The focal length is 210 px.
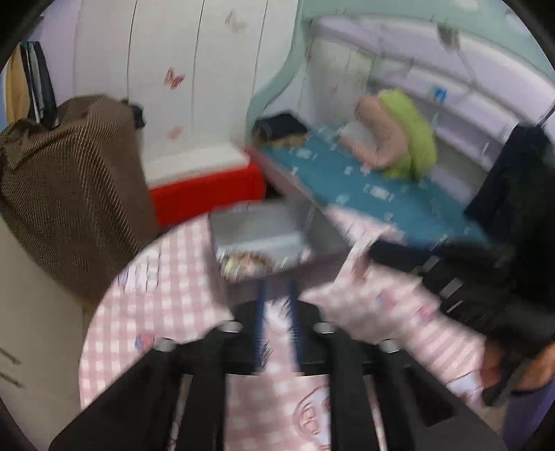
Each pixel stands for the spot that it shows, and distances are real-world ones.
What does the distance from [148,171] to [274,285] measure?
118.4cm

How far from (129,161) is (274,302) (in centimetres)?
81.9

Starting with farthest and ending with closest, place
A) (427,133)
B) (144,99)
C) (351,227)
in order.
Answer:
(427,133)
(144,99)
(351,227)

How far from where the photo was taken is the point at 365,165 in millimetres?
1323

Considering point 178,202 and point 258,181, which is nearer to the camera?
point 178,202

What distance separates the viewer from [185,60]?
858mm

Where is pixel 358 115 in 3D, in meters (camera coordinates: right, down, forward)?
(0.593, -0.865, 1.338)

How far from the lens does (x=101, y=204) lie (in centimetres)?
46.6

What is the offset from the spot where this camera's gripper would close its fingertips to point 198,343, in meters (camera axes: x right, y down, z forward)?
(-0.029, 0.006, -0.063)

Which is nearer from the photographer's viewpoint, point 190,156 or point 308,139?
point 190,156

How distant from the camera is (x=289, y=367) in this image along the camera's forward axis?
187 mm

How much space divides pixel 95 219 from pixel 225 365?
2.172 feet

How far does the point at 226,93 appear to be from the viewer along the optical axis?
114.7 cm

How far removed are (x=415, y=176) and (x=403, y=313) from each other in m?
1.373

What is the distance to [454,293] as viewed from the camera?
0.075 meters

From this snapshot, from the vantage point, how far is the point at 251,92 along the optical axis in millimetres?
1221

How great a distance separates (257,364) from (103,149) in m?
0.689

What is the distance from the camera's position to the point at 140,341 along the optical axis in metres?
0.178

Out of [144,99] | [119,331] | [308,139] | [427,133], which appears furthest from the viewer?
[308,139]

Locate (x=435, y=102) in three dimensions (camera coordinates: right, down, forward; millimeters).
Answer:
(1202, -989, 1074)

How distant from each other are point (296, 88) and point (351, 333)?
1629 millimetres

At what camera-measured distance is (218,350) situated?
6.3 cm

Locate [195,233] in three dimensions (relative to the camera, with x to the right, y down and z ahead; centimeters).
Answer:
(-12.5, 0.3, 30.6)

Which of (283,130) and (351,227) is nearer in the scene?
(351,227)

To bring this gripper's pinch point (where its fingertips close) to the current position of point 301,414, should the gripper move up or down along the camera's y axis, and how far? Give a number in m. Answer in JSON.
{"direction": "down", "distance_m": 0.141}

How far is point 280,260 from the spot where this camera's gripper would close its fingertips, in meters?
0.158

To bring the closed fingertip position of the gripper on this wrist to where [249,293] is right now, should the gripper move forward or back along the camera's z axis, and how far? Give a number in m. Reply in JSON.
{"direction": "forward", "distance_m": 0.082}
